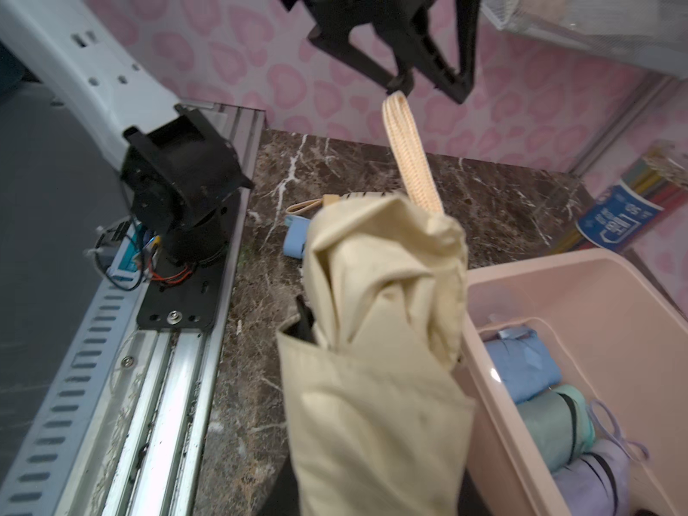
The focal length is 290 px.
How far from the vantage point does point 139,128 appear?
0.719ft

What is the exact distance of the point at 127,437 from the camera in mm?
249

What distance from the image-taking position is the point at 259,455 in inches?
3.33

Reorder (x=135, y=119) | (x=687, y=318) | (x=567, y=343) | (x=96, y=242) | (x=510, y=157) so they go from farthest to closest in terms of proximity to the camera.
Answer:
(x=510, y=157), (x=687, y=318), (x=96, y=242), (x=567, y=343), (x=135, y=119)

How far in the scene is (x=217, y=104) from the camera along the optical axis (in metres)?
0.546

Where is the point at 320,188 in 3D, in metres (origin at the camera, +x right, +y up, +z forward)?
(-0.037, 0.104, 0.468)

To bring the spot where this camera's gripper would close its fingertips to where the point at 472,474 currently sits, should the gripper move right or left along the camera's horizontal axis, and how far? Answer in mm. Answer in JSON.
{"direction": "right", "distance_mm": 53}

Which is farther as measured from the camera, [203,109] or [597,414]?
[203,109]

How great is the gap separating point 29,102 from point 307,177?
42.3 centimetres

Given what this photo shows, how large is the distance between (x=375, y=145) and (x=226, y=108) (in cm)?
28.5

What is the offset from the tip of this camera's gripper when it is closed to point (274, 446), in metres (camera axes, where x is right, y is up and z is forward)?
(-0.070, -0.105, 0.165)

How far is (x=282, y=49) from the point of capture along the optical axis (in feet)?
1.603

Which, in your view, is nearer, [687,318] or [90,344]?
[90,344]

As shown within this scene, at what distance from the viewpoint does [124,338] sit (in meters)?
0.291

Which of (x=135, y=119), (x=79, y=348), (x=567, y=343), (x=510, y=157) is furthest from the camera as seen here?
(x=510, y=157)

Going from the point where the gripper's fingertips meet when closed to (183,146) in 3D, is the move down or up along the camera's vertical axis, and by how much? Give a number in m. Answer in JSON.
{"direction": "up", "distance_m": 0.136}

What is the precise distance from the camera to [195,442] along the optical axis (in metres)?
0.255

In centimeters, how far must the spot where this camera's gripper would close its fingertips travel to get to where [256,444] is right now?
3.5

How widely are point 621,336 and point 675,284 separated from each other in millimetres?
396

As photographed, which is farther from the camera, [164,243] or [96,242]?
[96,242]

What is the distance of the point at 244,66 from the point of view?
19.89 inches

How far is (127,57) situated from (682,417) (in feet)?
1.762

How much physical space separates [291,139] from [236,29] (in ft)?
0.557

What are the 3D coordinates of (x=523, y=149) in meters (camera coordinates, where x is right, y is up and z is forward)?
(0.409, 0.230, 0.639)

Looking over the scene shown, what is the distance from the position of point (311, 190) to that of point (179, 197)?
0.246 m

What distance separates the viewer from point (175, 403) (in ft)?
0.883

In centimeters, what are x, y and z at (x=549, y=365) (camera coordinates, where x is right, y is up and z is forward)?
(22.9, -11.1, 31.0)
